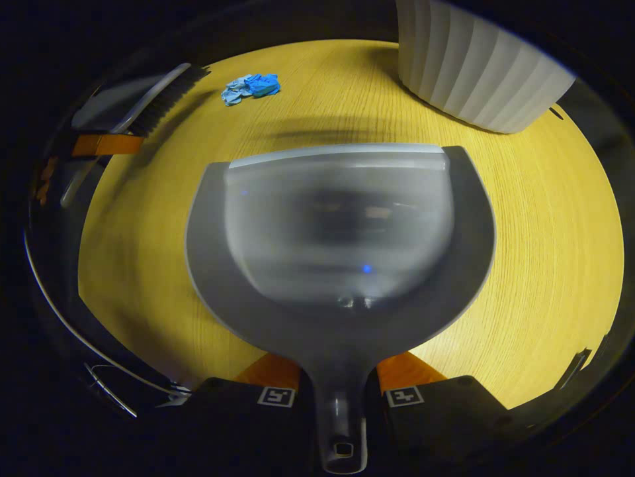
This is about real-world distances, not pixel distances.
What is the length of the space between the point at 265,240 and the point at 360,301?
3.16 inches

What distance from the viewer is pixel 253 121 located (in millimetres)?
184

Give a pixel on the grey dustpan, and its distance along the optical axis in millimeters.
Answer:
(341, 232), 137 millimeters

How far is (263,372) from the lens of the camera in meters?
0.08

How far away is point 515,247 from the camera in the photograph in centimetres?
10.8

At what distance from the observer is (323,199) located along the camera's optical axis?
0.14 m

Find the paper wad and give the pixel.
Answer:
(252, 87)

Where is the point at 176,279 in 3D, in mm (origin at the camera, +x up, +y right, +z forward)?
(-41, -132, 161)

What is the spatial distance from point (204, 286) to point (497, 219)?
8.47 inches

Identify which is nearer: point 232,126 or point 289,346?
point 289,346

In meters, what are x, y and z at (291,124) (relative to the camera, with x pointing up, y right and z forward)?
(0.122, -0.027, 0.174)

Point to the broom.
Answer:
(159,99)

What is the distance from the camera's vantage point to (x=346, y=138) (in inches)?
6.29

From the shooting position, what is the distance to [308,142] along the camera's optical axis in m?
0.17

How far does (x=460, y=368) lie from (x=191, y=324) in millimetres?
222

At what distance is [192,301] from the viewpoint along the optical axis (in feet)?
0.50

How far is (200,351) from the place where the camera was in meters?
0.14

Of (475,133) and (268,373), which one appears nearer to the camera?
(268,373)

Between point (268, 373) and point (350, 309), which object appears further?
point (350, 309)

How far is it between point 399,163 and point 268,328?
15.4cm

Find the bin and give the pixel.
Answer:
(480, 66)
